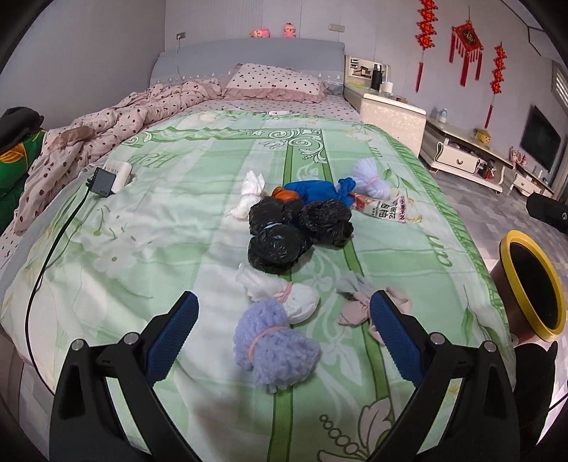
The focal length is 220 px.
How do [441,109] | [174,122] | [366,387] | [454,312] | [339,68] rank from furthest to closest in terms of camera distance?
[441,109], [339,68], [174,122], [454,312], [366,387]

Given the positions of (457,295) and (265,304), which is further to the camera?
(457,295)

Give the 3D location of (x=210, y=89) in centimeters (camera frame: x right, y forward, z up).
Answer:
(-59.2, 138.3, 111.6)

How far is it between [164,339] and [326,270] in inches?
8.14

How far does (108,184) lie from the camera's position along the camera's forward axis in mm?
380

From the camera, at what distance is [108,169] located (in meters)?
0.430

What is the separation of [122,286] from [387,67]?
239.9cm

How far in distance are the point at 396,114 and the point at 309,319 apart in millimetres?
1346

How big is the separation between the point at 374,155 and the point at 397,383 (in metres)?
0.511

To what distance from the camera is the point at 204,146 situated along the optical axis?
1.790 feet

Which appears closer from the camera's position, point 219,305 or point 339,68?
point 219,305

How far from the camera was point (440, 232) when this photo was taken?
30.1cm

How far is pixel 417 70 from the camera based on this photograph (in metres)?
1.574

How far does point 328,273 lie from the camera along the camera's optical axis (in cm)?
24.8

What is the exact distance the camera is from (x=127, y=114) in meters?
0.846

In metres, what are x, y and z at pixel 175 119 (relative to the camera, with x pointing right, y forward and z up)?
(-0.434, 0.698, 0.438)

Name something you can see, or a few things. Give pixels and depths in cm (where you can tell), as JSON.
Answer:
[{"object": "green bedspread", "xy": [170, 220], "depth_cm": 32.4}, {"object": "knotted blue bag", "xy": [315, 189], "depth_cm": 35.2}, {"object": "small orange scrap", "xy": [285, 194], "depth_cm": 33.6}, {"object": "white knotted bag", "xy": [250, 193], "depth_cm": 33.1}, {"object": "pink band", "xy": [286, 294]}, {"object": "pink-grey knotted rag", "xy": [359, 302], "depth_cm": 19.6}]

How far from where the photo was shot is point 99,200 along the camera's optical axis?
0.352m
